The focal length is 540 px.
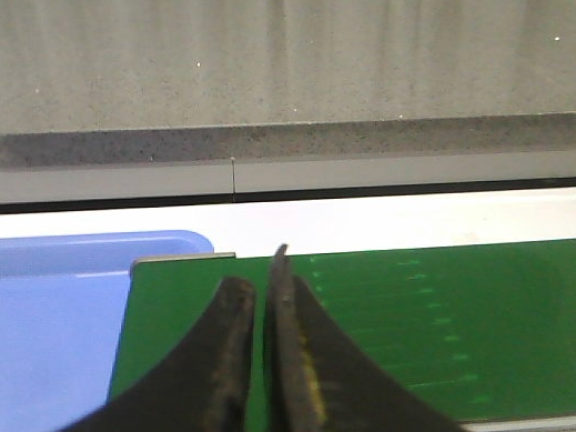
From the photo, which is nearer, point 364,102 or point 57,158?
point 57,158

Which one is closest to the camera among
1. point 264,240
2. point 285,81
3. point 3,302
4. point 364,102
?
point 3,302

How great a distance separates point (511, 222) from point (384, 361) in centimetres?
30.7

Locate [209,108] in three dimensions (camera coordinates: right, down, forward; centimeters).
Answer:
(-8.7, -11.9, 59.3)

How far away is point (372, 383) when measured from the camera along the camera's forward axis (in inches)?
3.06

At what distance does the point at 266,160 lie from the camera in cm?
58.5

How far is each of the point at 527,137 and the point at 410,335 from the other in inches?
13.07

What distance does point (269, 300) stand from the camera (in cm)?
11.3

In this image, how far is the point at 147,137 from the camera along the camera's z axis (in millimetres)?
552

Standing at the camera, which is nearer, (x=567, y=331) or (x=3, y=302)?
(x=567, y=331)

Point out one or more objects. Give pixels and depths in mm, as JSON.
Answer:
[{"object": "blue tray", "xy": [9, 332], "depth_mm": 444}]

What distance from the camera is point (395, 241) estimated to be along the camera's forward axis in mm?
552

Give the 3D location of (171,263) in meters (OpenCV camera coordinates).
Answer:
(-0.088, 0.036, 0.409)

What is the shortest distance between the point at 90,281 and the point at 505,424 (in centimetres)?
35.5

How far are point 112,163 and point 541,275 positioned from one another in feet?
1.359

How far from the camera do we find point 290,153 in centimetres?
58.0

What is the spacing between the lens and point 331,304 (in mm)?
379

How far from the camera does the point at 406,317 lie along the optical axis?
1.207 ft
